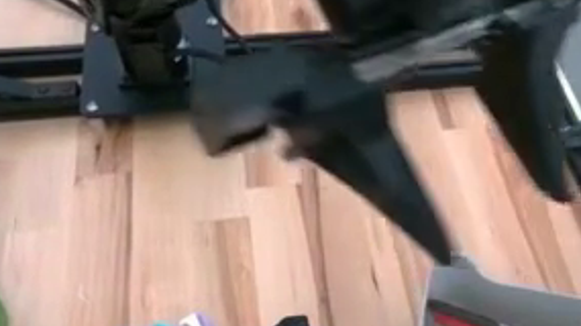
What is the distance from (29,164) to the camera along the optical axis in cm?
60.5

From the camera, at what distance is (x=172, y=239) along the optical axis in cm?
54.8

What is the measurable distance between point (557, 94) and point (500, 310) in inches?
9.33

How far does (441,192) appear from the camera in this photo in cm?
56.9

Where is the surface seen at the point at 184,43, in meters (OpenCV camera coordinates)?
(-0.089, -0.104, 0.626)

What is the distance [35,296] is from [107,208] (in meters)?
0.088

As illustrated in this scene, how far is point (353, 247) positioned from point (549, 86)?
296 mm

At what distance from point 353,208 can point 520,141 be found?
0.950 ft

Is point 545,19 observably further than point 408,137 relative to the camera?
No

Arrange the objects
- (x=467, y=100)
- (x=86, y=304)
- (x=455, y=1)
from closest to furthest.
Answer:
(x=455, y=1) → (x=86, y=304) → (x=467, y=100)

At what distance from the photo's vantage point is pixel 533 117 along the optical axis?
268mm

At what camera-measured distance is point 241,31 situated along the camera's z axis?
2.315 feet

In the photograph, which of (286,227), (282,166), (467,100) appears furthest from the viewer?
(467,100)

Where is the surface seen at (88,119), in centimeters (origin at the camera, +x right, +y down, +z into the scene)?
(-16.9, -3.6, 62.0)

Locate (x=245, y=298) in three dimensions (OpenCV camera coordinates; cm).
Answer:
(-3.2, 10.4, 50.9)

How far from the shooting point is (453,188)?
0.572 metres

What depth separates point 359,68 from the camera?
24.5 cm

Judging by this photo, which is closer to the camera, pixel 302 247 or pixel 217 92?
pixel 217 92

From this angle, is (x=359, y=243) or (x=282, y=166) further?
(x=282, y=166)

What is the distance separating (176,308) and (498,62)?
324 millimetres

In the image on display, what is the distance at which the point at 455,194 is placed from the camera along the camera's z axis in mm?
566

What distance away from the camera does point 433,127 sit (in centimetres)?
62.1

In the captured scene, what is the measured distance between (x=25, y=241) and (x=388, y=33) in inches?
15.72
